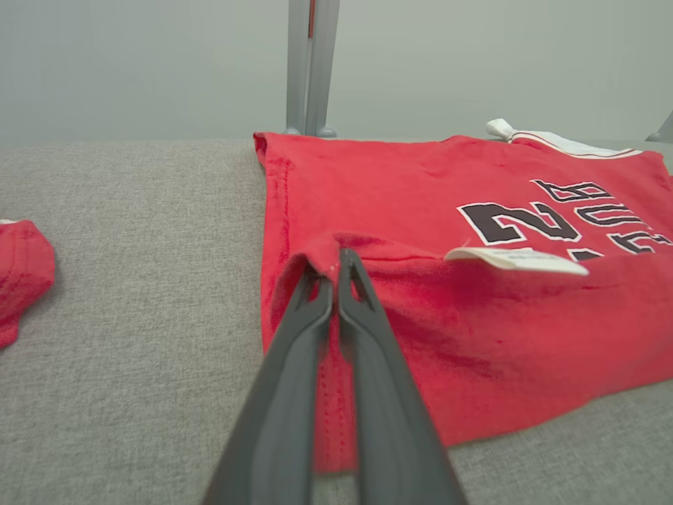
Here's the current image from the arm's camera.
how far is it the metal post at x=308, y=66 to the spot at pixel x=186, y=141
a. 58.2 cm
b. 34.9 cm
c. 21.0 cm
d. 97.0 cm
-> b.
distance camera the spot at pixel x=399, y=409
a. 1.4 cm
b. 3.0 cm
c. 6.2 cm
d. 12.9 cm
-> c.
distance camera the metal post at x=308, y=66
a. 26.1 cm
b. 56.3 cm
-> b.
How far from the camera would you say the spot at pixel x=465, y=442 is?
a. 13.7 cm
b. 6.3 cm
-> a.
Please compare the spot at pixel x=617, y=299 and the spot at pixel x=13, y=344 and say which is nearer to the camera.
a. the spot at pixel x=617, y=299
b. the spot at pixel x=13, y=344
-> b.
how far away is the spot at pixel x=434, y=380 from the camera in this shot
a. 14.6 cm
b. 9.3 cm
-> a.
